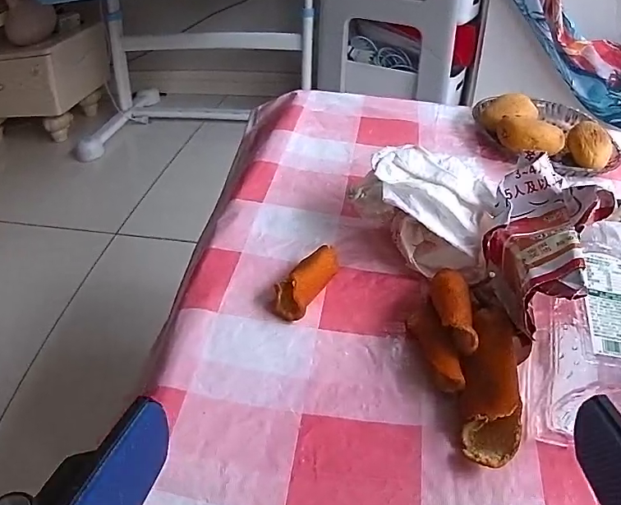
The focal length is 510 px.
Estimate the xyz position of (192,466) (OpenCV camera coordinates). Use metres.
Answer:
(-0.052, 0.091, 0.199)

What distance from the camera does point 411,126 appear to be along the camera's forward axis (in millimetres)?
459

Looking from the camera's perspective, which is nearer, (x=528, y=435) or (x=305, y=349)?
(x=528, y=435)

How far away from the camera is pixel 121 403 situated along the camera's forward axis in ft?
2.327

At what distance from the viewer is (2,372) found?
29.05 inches

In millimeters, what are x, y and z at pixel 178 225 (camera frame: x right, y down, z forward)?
(-281, -57, 1055)

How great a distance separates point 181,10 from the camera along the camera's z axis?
1398mm

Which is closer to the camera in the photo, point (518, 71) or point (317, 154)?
point (317, 154)

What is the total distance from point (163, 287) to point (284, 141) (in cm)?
57.1

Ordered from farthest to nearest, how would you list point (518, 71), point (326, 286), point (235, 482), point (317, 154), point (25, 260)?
point (518, 71) → point (25, 260) → point (317, 154) → point (326, 286) → point (235, 482)

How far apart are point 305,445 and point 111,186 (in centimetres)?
111.1

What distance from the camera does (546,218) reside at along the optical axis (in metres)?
0.275

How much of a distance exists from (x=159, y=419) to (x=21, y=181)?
1.346 m

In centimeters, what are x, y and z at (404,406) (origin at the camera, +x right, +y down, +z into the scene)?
(4.3, 7.2, 22.7)

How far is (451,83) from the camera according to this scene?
1150mm

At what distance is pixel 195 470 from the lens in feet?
0.650

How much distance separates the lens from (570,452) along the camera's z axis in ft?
0.659

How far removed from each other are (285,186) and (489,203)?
0.487ft

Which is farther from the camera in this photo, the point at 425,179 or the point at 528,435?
the point at 425,179

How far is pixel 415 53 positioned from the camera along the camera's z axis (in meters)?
1.138

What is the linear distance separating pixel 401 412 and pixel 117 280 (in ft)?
2.656

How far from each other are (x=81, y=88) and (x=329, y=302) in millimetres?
1381

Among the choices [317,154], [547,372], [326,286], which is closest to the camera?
[547,372]
